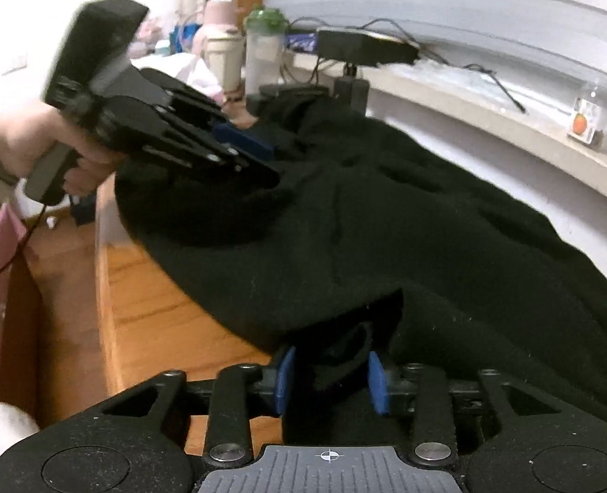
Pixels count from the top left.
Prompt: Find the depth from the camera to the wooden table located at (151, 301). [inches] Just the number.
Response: 8.4

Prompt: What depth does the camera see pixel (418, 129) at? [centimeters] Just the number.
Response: 47.4

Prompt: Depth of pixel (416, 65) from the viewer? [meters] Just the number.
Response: 0.489

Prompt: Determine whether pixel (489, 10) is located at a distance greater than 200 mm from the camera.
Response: Yep.

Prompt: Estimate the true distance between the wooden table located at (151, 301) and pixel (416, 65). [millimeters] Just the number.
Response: 514

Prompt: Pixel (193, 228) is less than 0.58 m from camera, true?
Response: Yep.

